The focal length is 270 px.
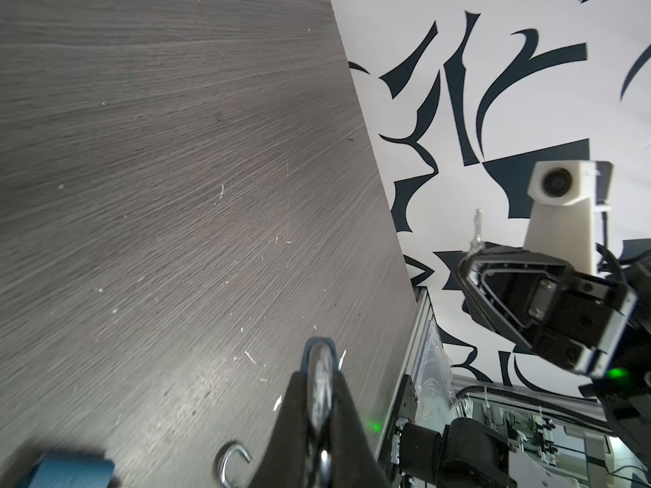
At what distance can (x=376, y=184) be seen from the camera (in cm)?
49.2

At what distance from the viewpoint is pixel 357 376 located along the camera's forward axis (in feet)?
1.270

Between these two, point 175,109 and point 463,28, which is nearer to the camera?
point 175,109

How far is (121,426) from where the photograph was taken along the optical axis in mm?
161

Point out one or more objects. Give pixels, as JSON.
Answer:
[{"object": "thin key", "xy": [477, 226]}]

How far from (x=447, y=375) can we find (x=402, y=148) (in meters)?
0.534

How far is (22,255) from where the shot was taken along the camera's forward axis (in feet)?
0.428

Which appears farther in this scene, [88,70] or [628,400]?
[628,400]

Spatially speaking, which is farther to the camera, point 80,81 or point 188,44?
point 188,44

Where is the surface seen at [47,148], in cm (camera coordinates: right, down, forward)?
(-15.1, -4.8, 14.0)

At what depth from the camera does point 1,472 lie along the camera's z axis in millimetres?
123

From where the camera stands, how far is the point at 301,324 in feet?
0.978

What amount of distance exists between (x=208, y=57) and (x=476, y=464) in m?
0.514

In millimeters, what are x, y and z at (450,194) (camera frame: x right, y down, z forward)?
(240, -89, 534)

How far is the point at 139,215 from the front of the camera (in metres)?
0.174

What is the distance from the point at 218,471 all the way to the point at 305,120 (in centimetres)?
33.2

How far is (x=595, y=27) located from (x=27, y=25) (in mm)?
567

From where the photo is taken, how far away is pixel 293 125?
31.2 centimetres
